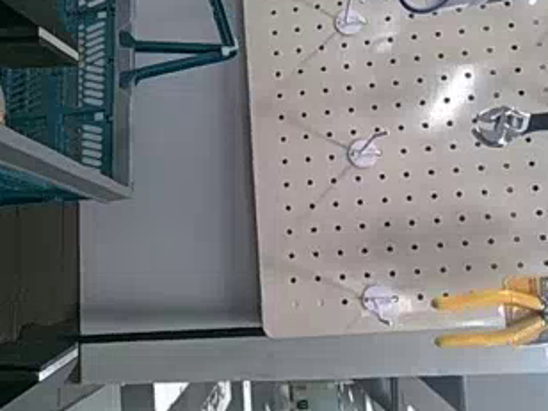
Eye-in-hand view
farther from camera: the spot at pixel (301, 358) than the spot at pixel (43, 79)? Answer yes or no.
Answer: yes
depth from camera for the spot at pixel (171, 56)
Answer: roughly 0.550 m
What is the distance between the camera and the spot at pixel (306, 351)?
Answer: roughly 0.481 m
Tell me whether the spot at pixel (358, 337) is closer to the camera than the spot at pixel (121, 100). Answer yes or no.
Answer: no
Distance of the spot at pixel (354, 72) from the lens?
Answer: roughly 0.486 m
